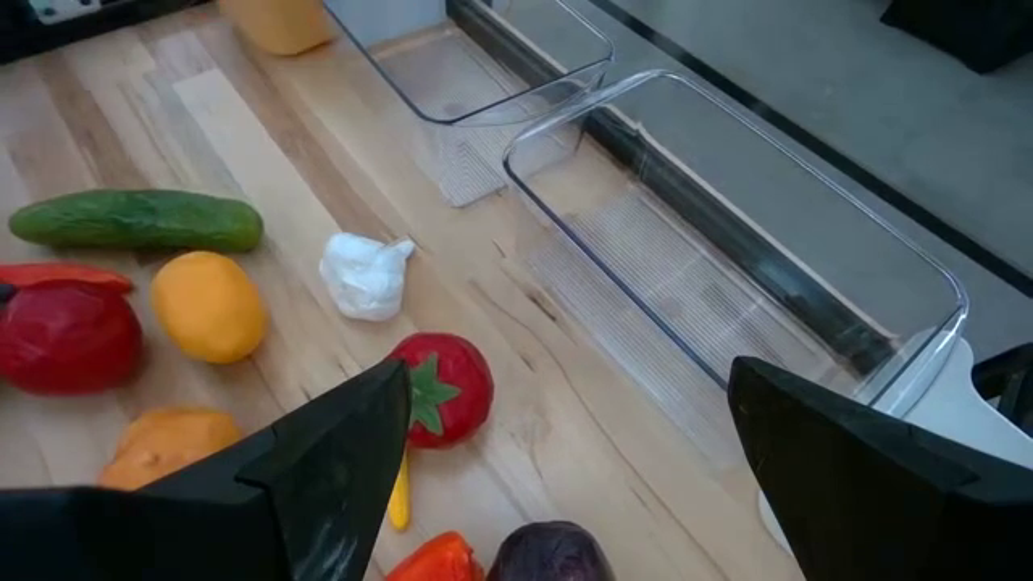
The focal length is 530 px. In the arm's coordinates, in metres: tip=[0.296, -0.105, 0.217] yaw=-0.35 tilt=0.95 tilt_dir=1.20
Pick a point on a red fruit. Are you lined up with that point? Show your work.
Red fruit: pixel (449, 376)
Going straight down, the gripper lands at: (530, 533)
Offset right in the picture: about -0.044 m
Offset up in the picture: about 0.073 m
Picture right, in the arm's axes = (cos(yaw), sin(yaw)) = (cos(-0.35), sin(-0.35)) = (0.939, -0.343)
Picture up, in the arm's axes = (-sin(yaw), cos(yaw)) = (0.343, 0.939)
Move = offset right * picture right + offset up * picture up = -0.044 * (0.939, -0.343) + 0.073 * (0.343, 0.939) = (-0.016, 0.084) m
Target = tip + move = (0.296, -0.105) + (-0.016, 0.084) = (0.280, -0.021) m
Length of the move = sqrt((-0.016)^2 + 0.084^2) = 0.086 m
Lined up (within 0.02 m)? 0.086 >= 0.02, so no
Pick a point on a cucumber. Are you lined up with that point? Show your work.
Cucumber: pixel (99, 218)
Going straight down, the gripper lands at: (530, 533)
Offset right in the picture: about -0.294 m
Offset up in the picture: about 0.191 m
Picture right, in the arm's axes = (cos(yaw), sin(yaw)) = (cos(-0.35), sin(-0.35)) = (0.939, -0.343)
Picture up, in the arm's axes = (-sin(yaw), cos(yaw)) = (0.343, 0.939)
Move = offset right * picture right + offset up * picture up = -0.294 * (0.939, -0.343) + 0.191 * (0.343, 0.939) = (-0.211, 0.280) m
Target = tip + move = (0.296, -0.105) + (-0.211, 0.280) = (0.085, 0.175) m
Length of the move = sqrt((-0.211)^2 + 0.280^2) = 0.351 m
Lined up (within 0.02 m)? 0.351 >= 0.02, so no
